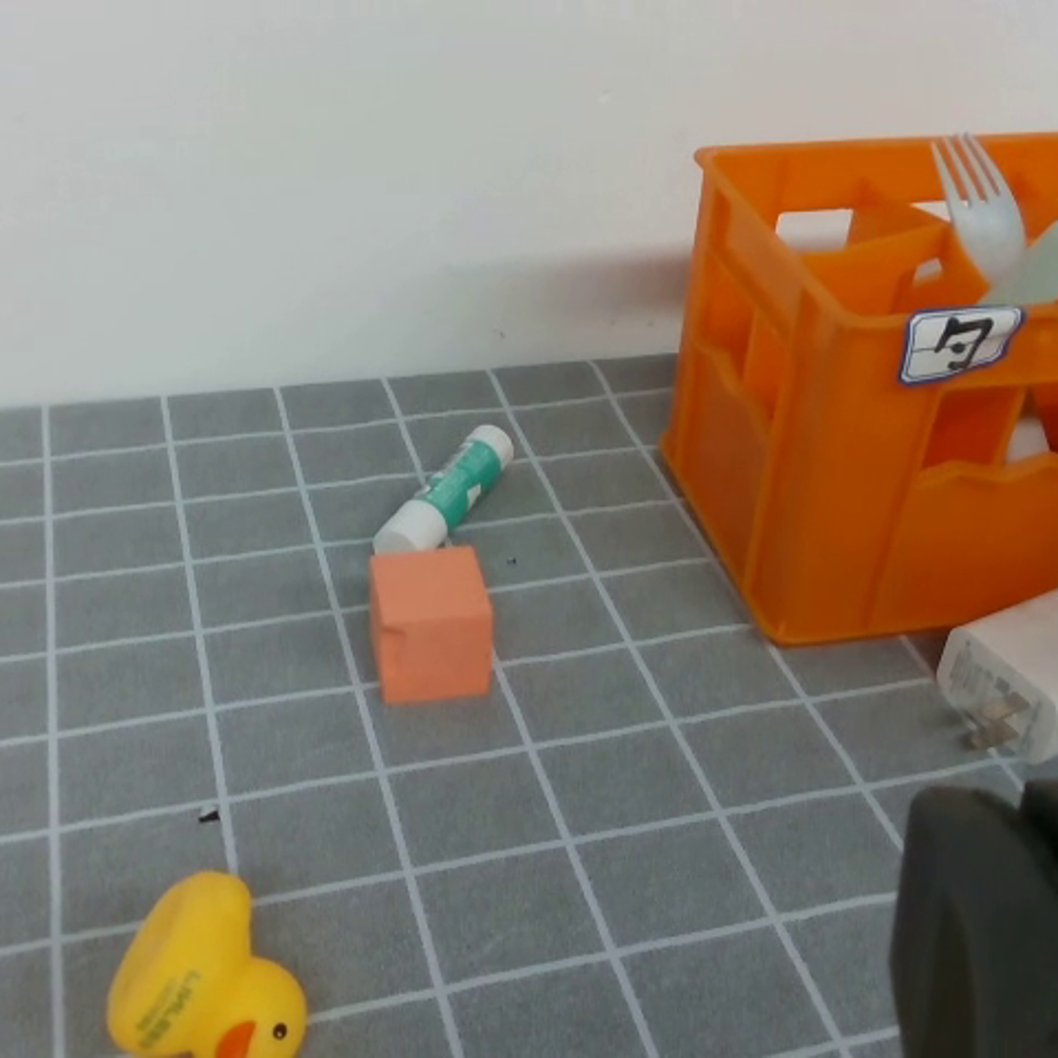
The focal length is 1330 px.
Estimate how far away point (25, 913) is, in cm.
37.7
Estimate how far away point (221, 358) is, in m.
0.595
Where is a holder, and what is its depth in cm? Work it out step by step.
Position in the image: (823, 508)
Edges: (930, 139), (930, 629)
Size in pixels = 629 - 139 = 490 px
True size ~ 18.0 cm
Distance = focal length * true size / size in pixels = 1330 * 18.0 / 490 = 48.9 cm
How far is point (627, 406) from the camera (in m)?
0.611
